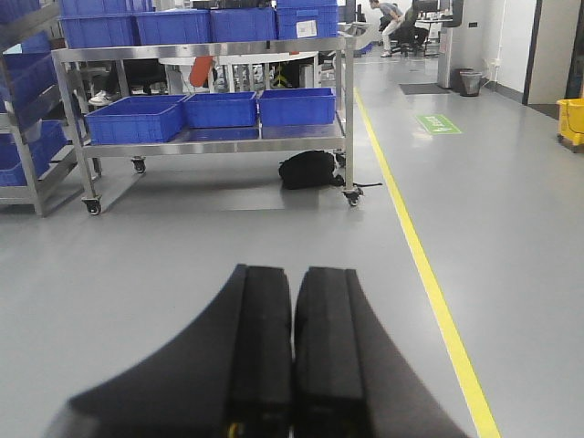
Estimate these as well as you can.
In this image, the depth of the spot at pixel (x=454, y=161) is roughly three hundred five centimetres.
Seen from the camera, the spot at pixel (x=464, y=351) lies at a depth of one hundred thirty-nine centimetres.
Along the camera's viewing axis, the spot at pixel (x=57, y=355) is one hundred forty-six centimetres out.
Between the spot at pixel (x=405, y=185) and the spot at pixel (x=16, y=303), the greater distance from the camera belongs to the spot at pixel (x=405, y=185).
